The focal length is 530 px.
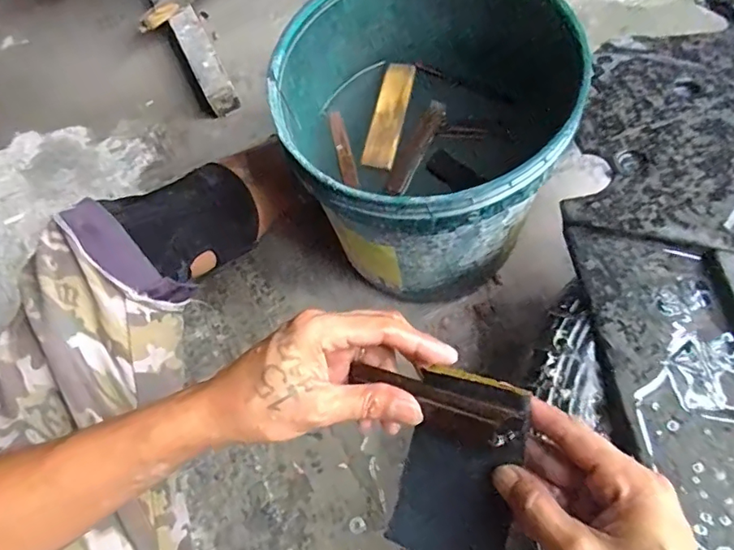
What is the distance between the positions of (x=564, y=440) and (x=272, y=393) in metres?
0.164

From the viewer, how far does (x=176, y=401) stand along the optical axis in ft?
1.072

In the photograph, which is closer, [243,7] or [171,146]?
[171,146]

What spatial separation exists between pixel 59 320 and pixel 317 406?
0.273 m

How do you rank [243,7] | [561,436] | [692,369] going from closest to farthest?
[561,436] < [692,369] < [243,7]

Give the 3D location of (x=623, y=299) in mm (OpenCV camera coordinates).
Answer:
(236, 23, 491)

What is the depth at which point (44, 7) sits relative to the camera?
3.685ft

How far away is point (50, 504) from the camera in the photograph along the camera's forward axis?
1.038ft

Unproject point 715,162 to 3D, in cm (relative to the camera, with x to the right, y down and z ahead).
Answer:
(33.7, -10.9, 51.5)

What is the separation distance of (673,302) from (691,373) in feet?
0.214

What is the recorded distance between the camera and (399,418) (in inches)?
12.51

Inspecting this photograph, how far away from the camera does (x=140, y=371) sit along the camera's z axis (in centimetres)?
47.1

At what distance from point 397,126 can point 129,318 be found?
0.369 m

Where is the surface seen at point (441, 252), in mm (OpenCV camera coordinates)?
(81, -24, 578)

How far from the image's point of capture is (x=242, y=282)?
81.7 cm

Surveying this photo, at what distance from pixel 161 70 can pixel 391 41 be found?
58.9 centimetres

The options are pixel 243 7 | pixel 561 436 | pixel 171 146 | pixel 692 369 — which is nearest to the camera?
pixel 561 436

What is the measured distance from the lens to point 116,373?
1.530ft

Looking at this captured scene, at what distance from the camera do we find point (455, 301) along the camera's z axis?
2.452 ft

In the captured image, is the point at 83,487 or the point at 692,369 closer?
the point at 83,487

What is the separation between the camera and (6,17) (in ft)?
3.692

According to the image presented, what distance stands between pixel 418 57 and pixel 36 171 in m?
0.708

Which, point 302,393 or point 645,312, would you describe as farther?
point 645,312
